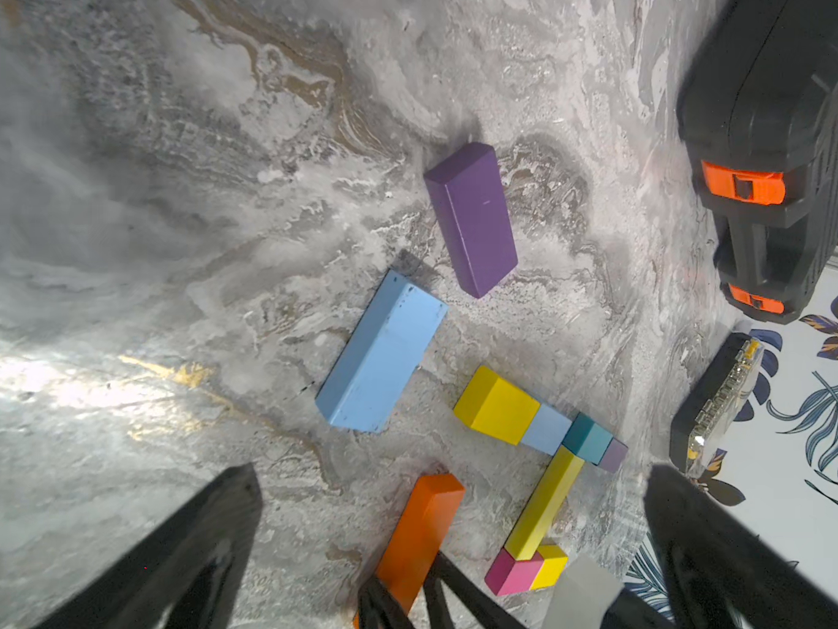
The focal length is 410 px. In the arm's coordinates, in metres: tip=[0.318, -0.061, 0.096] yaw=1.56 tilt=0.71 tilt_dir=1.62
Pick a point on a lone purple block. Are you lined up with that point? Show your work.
Lone purple block: pixel (474, 215)
Where the gripper would land if it went straight down: (303, 326)
Offset right in the image ~ 0.073 m
Offset up in the image ~ 0.029 m
Image right, in the arm's axes = (cos(yaw), sin(yaw)) = (cos(1.56), sin(1.56)) = (0.011, 1.000)
Image up, in the arm's axes = (-sin(yaw), cos(yaw)) = (-1.000, 0.011)
Move = offset right * image right + offset up * image up = 0.073 * (0.011, 1.000) + 0.029 * (-1.000, 0.011) = (-0.028, 0.073) m
New position = tip + move = (0.318, -0.061) + (-0.028, 0.073) = (0.290, 0.012) m
Distance to move = sqrt((-0.028)**2 + 0.073**2) = 0.078 m
Lined up (within 0.02 m)? 0.078 >= 0.02, so no
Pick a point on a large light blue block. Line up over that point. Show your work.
Large light blue block: pixel (382, 356)
Where the gripper would land if it went straight down: (303, 326)
Offset right in the image ~ 0.024 m
Offset up in the image ~ -0.017 m
Image right, in the arm's axes = (cos(yaw), sin(yaw)) = (cos(1.56), sin(1.56)) = (0.011, 1.000)
Image up, in the arm's axes = (-sin(yaw), cos(yaw)) = (-1.000, 0.011)
Move = offset right * image right + offset up * image up = 0.024 * (0.011, 1.000) + (-0.017) * (-1.000, 0.011) = (0.017, 0.024) m
New position = tip + move = (0.318, -0.061) + (0.017, 0.024) = (0.335, -0.037) m
Distance to move = sqrt(0.017**2 + 0.024**2) = 0.029 m
Already lined up (within 0.02 m)? 0.029 >= 0.02, so no
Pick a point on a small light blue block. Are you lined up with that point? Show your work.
Small light blue block: pixel (544, 430)
Where the gripper would land if it went straight down: (303, 326)
Offset right in the image ~ 0.142 m
Offset up in the image ~ -0.131 m
Image right, in the arm's axes = (cos(yaw), sin(yaw)) = (cos(1.56), sin(1.56)) = (0.011, 1.000)
Image up, in the arm's axes = (-sin(yaw), cos(yaw)) = (-1.000, 0.011)
Move = offset right * image right + offset up * image up = 0.142 * (0.011, 1.000) + (-0.131) * (-1.000, 0.011) = (0.133, 0.141) m
New position = tip + move = (0.318, -0.061) + (0.133, 0.141) = (0.451, 0.080) m
Distance to move = sqrt(0.133**2 + 0.141**2) = 0.194 m
Lined up (within 0.02 m)? 0.194 >= 0.02, so no
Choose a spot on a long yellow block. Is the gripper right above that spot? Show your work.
Long yellow block: pixel (547, 503)
Where the gripper would land if it went straight down: (303, 326)
Offset right in the image ~ 0.160 m
Offset up in the image ~ -0.217 m
Image right, in the arm's axes = (cos(yaw), sin(yaw)) = (cos(1.56), sin(1.56)) = (0.011, 1.000)
Image up, in the arm's axes = (-sin(yaw), cos(yaw)) = (-1.000, 0.011)
Move = offset right * image right + offset up * image up = 0.160 * (0.011, 1.000) + (-0.217) * (-1.000, 0.011) = (0.219, 0.158) m
New position = tip + move = (0.318, -0.061) + (0.219, 0.158) = (0.537, 0.097) m
Distance to move = sqrt(0.219**2 + 0.158**2) = 0.270 m
Lined up (within 0.02 m)? 0.270 >= 0.02, so no
